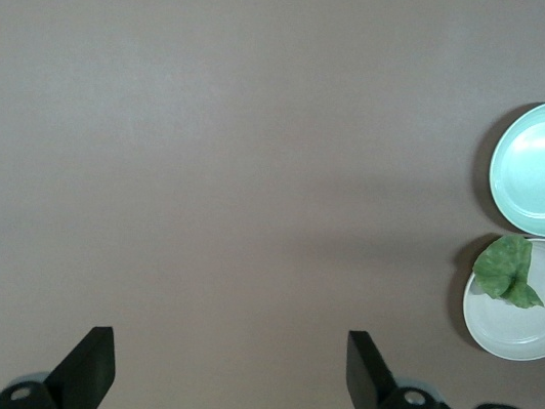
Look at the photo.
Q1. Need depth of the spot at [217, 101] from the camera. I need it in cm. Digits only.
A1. 58.3

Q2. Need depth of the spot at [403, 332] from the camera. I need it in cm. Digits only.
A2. 65.3

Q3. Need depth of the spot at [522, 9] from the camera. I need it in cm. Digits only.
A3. 57.3

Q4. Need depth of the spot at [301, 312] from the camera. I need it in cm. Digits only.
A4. 64.2

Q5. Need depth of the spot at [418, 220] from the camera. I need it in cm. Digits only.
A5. 62.2

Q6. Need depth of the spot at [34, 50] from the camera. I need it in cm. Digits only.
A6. 56.4

